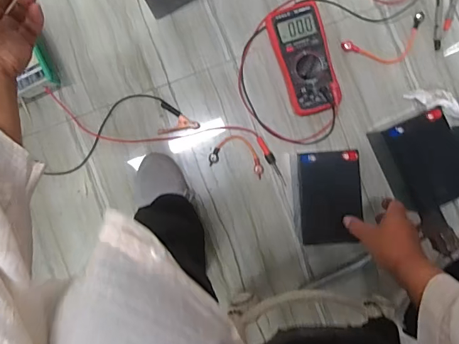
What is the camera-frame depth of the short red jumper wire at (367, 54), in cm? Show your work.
Edges: (341, 49), (424, 16)
Physical span across the line of sight ≈ 17.1 cm
Apparent span = √((424 − 341)² + (49 − 16)²) = 89 px
Focal length ≈ 390 px
Distance from the camera = focal length × physical span ÷ apparent span = 390 × 17.1 ÷ 89 = 74.9 cm
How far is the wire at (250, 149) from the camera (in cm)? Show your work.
Edges: (208, 155), (264, 170)
Physical span across the line of sight ≈ 11.1 cm
Apparent span = √((264 − 208)² + (170 − 155)²) = 58 px
Distance from the camera = focal length × physical span ÷ apparent span = 390 × 11.1 ÷ 58 = 74.6 cm
